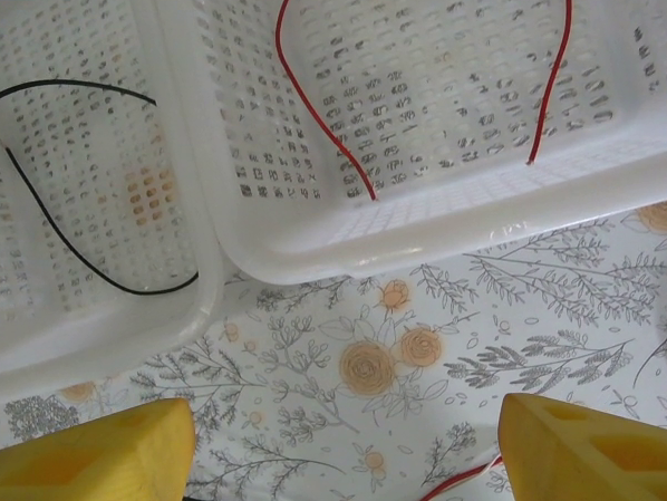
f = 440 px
In this photo, of the spot at column 215, row 98 and the spot at column 375, row 199, the one closer to the camera is the spot at column 215, row 98.
A straight line from the table at column 427, row 353 to the spot at column 368, row 37 would be twenty-two centimetres long.
The distance between the camera and the table at column 427, row 353 comes out to twenty-nine centimetres.
The spot at column 491, row 308 lies at a distance from the spot at column 92, row 45 of about thirty-seven centimetres.
Checking the spot at column 616, row 249 against the spot at column 92, row 45, the farther from the camera turns out to be the spot at column 92, row 45.
The distance between the camera and the spot at column 529, row 346 comes out to twenty-seven centimetres.
By my estimate, the spot at column 368, row 37 is twenty-nine centimetres from the camera.
The image puts the spot at column 491, row 308 at a depth of twenty-eight centimetres.
